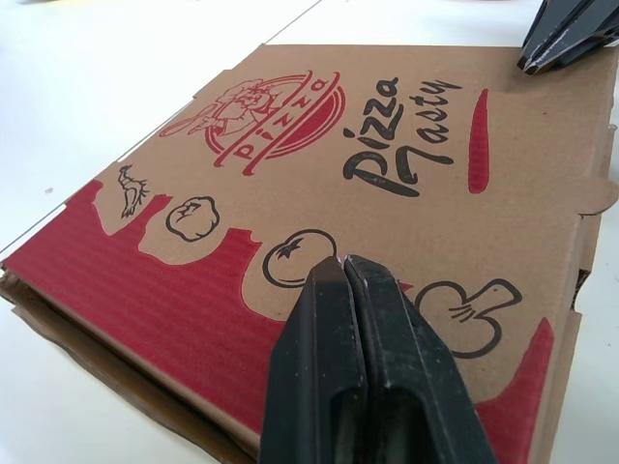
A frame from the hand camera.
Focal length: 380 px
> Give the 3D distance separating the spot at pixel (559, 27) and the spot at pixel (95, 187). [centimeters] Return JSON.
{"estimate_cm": 19.6}
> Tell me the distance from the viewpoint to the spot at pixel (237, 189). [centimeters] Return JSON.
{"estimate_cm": 14.4}
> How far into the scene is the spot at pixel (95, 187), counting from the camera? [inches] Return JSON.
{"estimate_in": 6.6}
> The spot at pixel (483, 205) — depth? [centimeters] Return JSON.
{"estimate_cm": 11.2}
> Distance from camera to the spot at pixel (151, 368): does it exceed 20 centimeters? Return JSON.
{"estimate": false}
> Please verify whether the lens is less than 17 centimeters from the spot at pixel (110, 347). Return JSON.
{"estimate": true}
